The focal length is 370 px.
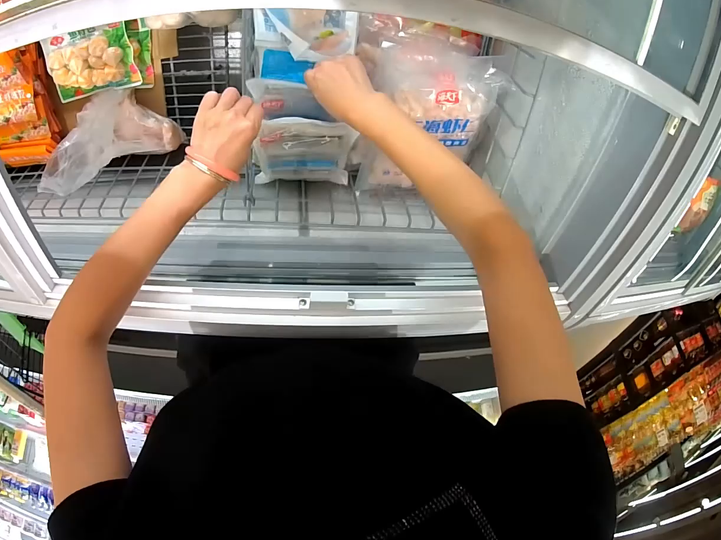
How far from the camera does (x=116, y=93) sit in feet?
1.57

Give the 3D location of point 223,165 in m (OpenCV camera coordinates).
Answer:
(-0.140, -0.108, 0.346)

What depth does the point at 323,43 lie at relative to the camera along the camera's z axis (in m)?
0.43

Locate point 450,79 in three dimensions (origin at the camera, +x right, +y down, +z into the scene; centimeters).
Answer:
(14.1, -27.2, 46.8)

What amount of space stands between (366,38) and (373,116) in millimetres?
227

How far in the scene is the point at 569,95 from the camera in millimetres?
384

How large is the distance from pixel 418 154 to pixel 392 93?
18.4 cm

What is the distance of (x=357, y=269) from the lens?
23.95 inches

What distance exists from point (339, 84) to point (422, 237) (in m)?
0.31

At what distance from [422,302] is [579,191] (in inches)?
9.75

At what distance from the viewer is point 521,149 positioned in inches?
19.61

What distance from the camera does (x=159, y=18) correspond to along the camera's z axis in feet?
1.31

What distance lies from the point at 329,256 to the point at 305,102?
24.4 cm

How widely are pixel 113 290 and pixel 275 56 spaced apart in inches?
16.16

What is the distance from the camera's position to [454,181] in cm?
32.6

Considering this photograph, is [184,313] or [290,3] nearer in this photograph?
[290,3]

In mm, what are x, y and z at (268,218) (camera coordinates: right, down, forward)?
(-149, -83, 574)

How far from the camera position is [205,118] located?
335mm

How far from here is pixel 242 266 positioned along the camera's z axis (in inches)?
21.93
